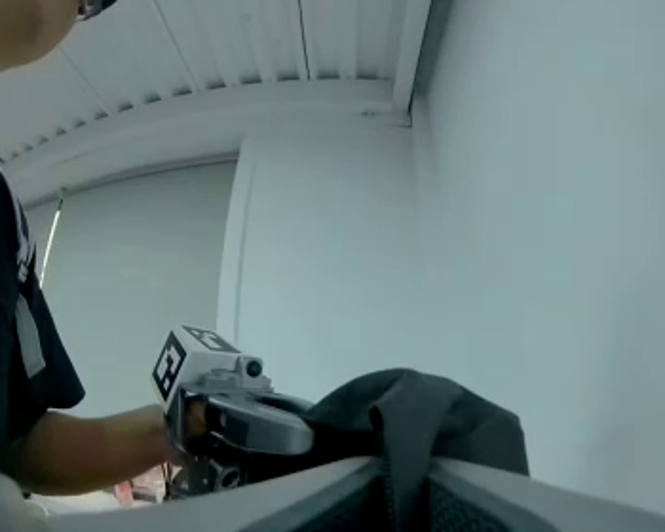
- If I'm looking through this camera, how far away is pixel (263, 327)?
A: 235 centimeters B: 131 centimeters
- B
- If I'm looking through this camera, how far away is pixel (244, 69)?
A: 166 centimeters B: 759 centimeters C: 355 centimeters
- A
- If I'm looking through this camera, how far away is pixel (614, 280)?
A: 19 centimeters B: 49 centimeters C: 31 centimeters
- C
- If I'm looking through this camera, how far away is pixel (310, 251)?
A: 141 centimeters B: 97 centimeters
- A
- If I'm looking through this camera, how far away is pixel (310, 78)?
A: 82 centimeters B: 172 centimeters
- B
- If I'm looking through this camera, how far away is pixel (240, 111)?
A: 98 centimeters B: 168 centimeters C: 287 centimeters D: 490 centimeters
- B
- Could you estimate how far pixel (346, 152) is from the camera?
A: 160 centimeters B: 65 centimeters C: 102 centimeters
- A
